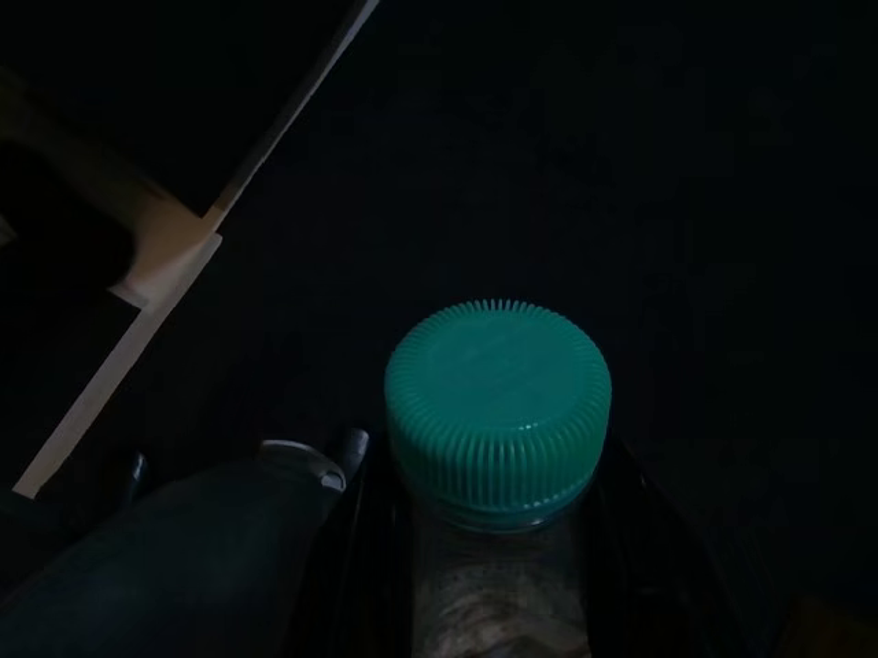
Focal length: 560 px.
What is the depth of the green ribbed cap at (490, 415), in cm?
7.4
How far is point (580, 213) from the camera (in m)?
0.610
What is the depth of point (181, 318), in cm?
60.1
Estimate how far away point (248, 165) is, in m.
0.623
